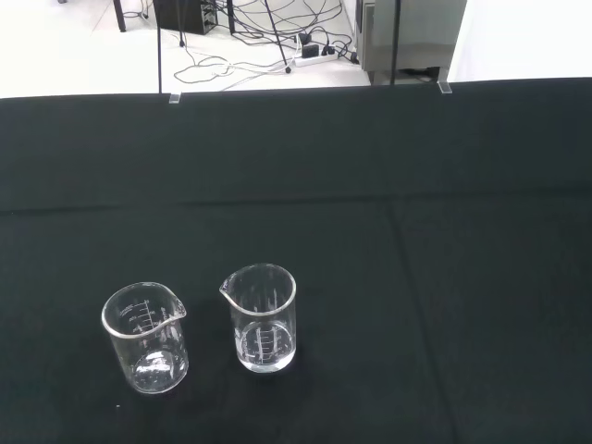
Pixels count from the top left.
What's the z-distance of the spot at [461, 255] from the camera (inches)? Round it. 28
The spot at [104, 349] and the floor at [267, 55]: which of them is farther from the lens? floor at [267, 55]
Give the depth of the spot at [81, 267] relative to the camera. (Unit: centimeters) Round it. 70
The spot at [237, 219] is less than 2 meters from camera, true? yes
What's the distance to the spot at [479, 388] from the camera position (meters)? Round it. 0.57
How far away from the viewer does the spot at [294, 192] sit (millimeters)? 816
